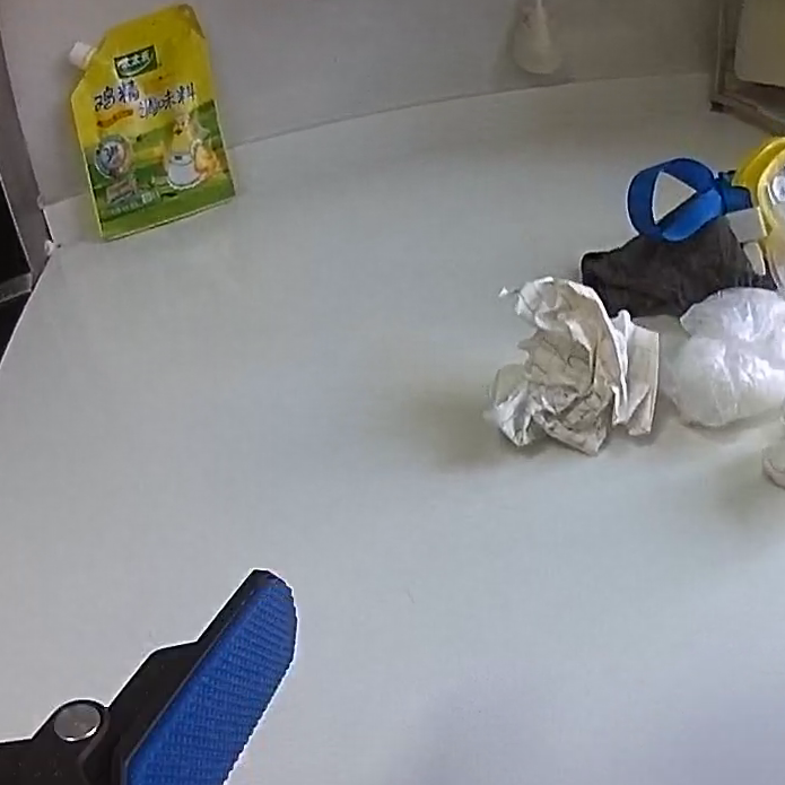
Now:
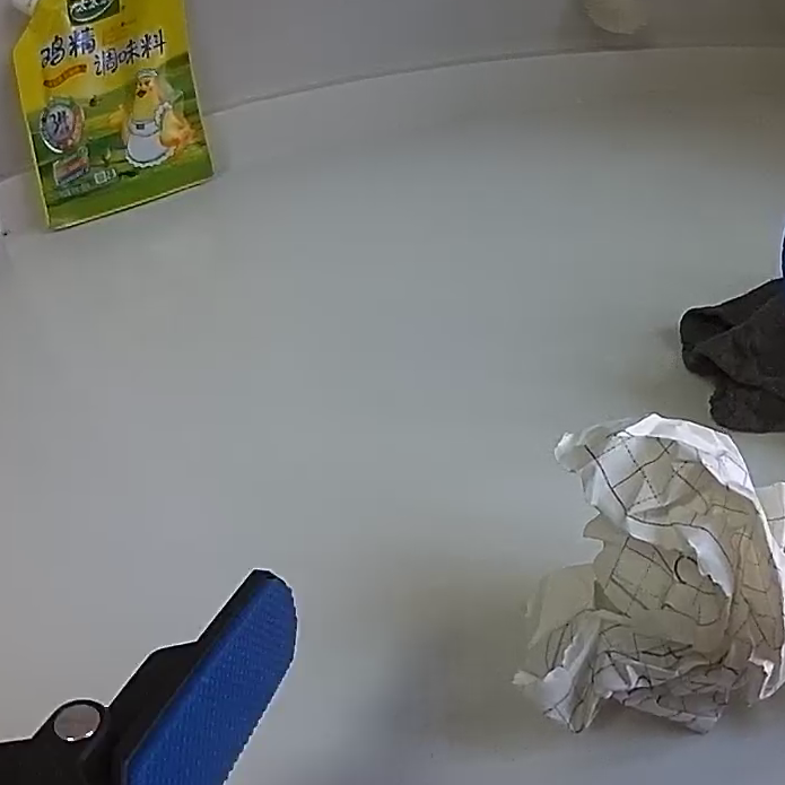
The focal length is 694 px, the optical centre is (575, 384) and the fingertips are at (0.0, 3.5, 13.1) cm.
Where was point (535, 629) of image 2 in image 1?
[493, 397]
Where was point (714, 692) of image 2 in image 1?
[593, 418]
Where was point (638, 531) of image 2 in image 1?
[542, 323]
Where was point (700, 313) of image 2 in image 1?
[594, 254]
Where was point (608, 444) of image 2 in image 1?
[524, 285]
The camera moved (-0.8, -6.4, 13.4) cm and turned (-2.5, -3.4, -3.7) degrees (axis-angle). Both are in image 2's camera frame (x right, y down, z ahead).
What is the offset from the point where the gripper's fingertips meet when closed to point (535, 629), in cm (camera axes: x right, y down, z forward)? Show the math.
Match in image 1: (493, 397)
Lens distortion: small
Without the rotation = (493, 397) rotated by (2.5, 3.4, 3.7) degrees = (535, 363)
Parallax in y = 363 − 629 = -266 px
Pixels from centre = 363 − 384 = -21 px
Depth = (focal length × move down − pixels from centre × move ahead) / parallax = (694 × (-6.4) − (-21) × 13.4) / (-266) = (-4441.6 − (-281.4)) / (-266) = -4160.2 / (-266) = 15.6 cm
Right of the camera ≈ -0.9 cm
Down from the camera ≈ 5.8 cm
From the fingertips = (right, down, depth) − fingertips = (-0.9, 5.8, 15.6) − (0.0, 3.5, 13.1) = (-0.9, 2.3, 2.5) cm
Between the fingers? no
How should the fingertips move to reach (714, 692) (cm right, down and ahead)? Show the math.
Match in image 1: (593, 418)
Lens distortion: too large to triangulate
Depth by eye ≈ 13.8 cm
Right of the camera ≈ 3.0 cm
Down from the camera ≈ 6.7 cm
From the fingertips = (right, down, depth) − fingertips = (3.0, 6.7, 13.8) − (0.0, 3.5, 13.1) = (3.0, 3.2, 0.7) cm
Between the fingers? no
